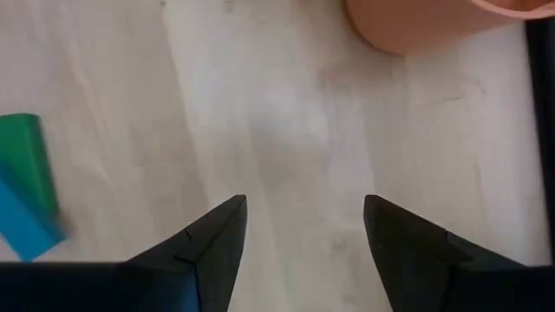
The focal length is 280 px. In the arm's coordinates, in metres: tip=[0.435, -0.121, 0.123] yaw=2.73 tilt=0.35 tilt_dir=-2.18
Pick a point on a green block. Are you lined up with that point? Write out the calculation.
Green block: pixel (23, 157)
Where the gripper would land: (282, 176)
Offset right in the image ≈ -0.186 m
Offset up in the image ≈ 0.017 m
Image right, in the arm's axes = (cos(yaw), sin(yaw)) = (cos(2.73), sin(2.73)) = (-0.916, 0.400)
Image up, in the arm's axes = (-sin(yaw), cos(yaw)) = (-0.400, -0.916)
Move = offset right × image right + offset up × image up = -0.186 × (-0.916, 0.400) + 0.017 × (-0.400, -0.916) = (0.164, -0.090) m
Target = tip + move = (0.435, -0.121) + (0.164, -0.090) = (0.599, -0.211) m
Distance to move = √(0.164² + (-0.090)²) = 0.187 m
Lined up (within 0.02 m)? 0.187 ≥ 0.02, so no
